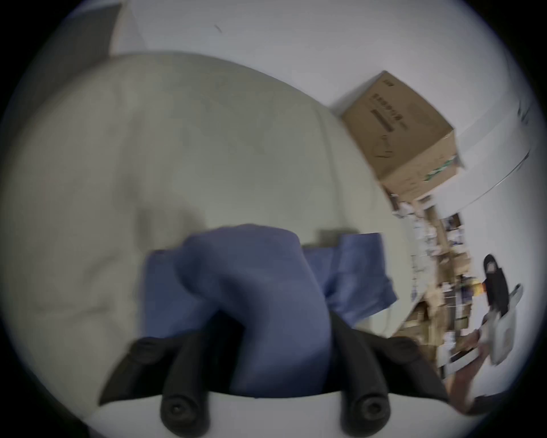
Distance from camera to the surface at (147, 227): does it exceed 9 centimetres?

yes

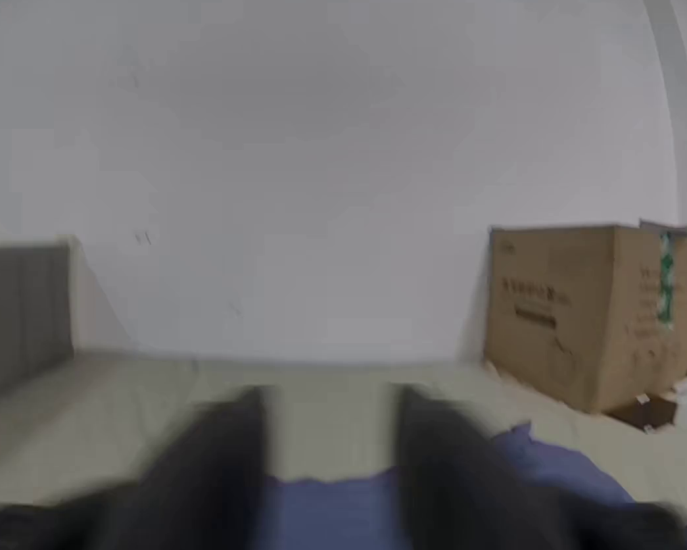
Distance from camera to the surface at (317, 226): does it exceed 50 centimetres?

yes

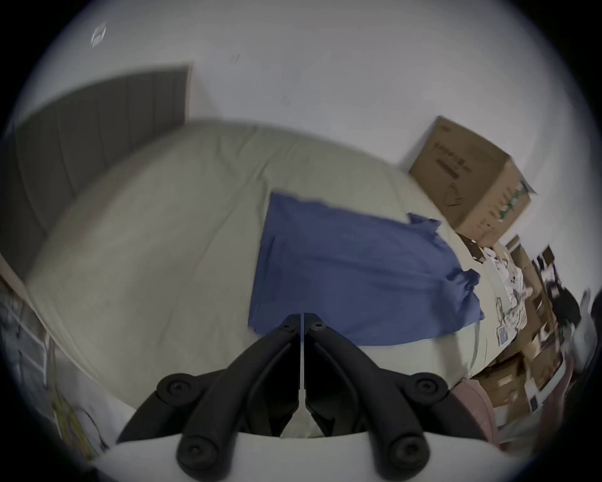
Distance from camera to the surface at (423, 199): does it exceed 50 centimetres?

yes

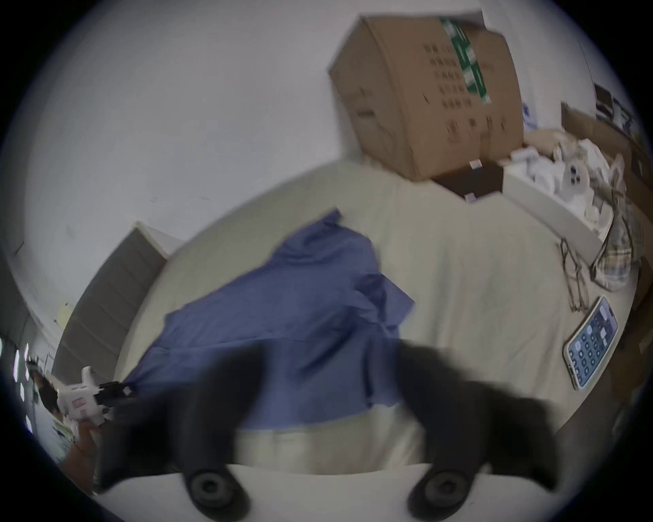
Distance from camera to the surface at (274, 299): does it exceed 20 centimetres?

yes

